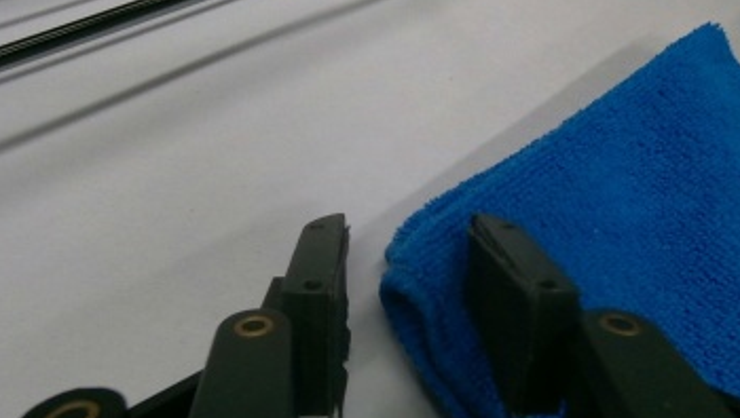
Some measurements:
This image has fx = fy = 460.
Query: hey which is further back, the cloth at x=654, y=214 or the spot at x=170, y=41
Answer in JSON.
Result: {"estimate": "spot at x=170, y=41"}
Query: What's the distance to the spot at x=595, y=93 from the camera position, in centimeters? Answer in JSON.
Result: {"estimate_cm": 16.2}
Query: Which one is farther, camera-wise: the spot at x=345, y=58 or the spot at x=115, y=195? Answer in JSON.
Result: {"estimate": "spot at x=345, y=58"}
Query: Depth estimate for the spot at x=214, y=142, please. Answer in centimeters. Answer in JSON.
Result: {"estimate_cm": 12.6}
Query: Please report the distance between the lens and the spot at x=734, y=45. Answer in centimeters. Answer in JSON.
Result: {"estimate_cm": 19.0}
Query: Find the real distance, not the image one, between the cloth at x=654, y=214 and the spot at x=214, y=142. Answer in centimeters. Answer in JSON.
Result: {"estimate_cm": 11.7}
